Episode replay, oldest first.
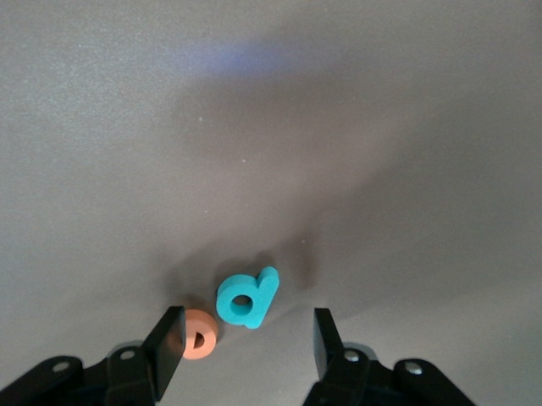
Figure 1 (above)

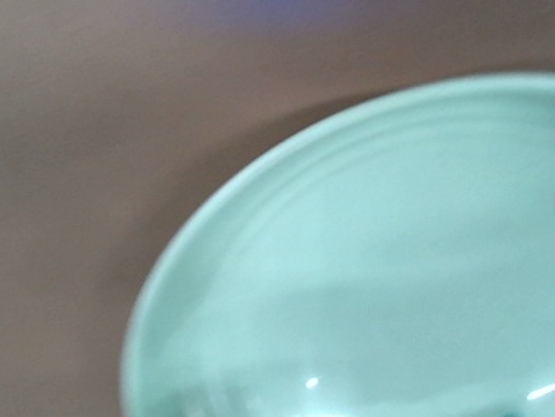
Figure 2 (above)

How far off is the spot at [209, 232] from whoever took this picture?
14.7 cm
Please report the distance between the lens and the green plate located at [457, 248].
16.4 cm
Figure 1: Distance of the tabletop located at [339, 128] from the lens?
13.6 cm
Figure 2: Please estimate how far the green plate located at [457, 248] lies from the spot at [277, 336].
6.2 cm
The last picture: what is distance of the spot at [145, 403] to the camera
16.9 cm
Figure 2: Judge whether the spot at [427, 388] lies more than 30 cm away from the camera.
nope
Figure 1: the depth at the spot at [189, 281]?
15.7 cm
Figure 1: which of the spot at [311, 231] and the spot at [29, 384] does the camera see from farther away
the spot at [311, 231]
